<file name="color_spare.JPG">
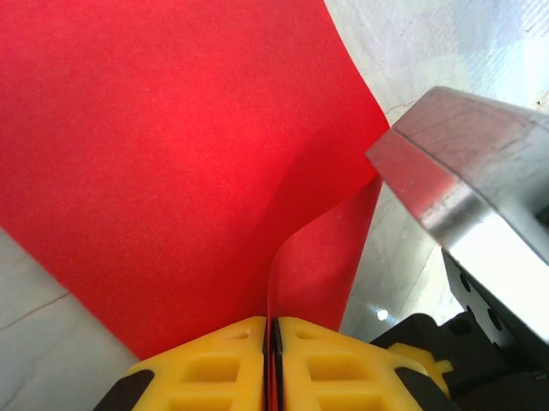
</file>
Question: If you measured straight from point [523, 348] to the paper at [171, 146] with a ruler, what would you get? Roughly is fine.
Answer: 4 inches

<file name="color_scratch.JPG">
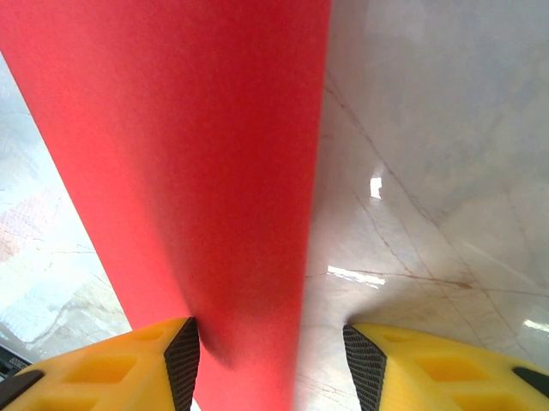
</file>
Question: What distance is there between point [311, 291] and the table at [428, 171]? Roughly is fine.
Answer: Estimated: 2 inches.

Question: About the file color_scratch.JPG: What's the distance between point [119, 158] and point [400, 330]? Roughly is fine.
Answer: Just about 3 inches.

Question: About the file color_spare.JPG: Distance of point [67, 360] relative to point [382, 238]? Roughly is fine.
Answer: Somewhere around 5 inches.

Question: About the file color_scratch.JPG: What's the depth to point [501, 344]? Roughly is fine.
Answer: Depth: 3 inches.

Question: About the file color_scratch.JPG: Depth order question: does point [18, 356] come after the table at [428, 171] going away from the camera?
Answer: yes

